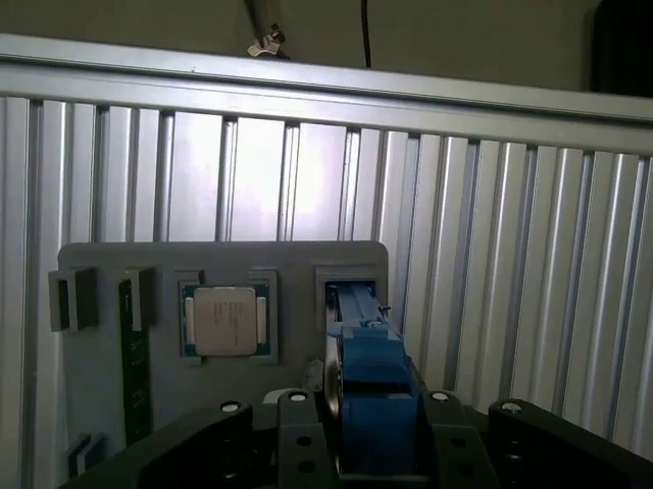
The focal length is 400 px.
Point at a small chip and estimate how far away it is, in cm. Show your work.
Position in the image: (222, 310)
Endpoints: (224, 287), (224, 356)
Size in pixels = 356 − 287 = 69 px
Actual size ≈ 4.2 cm
Distance = focal length × actual size / size in pixels = 400 × 4.2 / 69 = 24.3 cm
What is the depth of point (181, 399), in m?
0.25
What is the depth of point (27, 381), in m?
0.26
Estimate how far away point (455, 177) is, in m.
0.26
